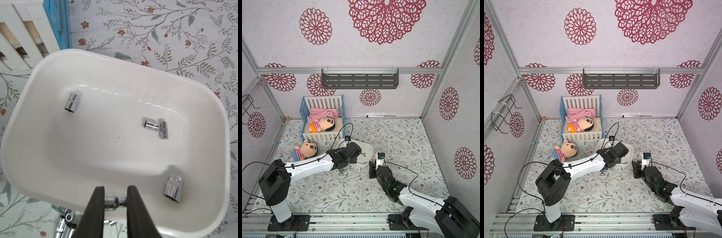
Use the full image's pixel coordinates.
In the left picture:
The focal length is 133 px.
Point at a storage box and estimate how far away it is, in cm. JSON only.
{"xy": [214, 115], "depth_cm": 18.8}
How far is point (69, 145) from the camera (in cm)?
19.5
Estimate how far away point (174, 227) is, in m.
0.06
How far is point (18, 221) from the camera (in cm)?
17.1
